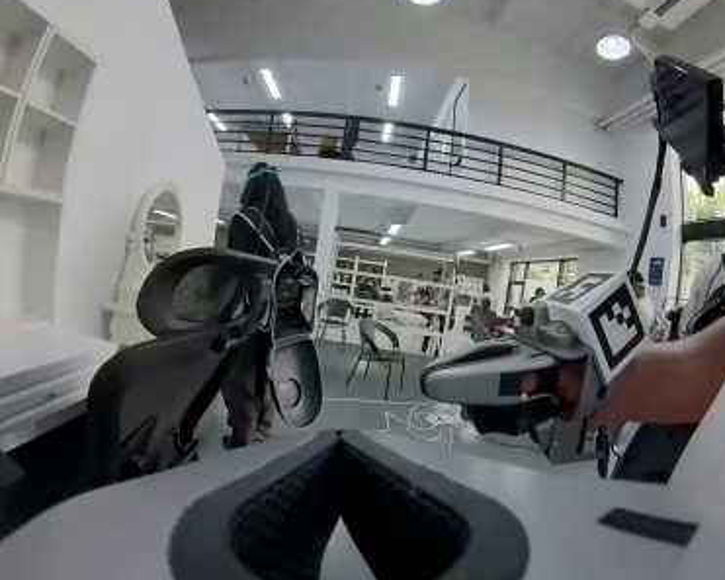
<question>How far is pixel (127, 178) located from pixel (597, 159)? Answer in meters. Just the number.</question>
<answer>7.329</answer>
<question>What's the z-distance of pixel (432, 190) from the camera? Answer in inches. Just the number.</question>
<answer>171.8</answer>
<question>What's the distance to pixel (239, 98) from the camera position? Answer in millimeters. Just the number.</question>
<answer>5994</answer>
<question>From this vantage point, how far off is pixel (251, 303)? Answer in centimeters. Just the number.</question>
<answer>52.7</answer>
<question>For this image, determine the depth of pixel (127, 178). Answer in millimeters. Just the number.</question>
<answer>1361</answer>
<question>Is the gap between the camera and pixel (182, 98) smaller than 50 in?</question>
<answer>no</answer>
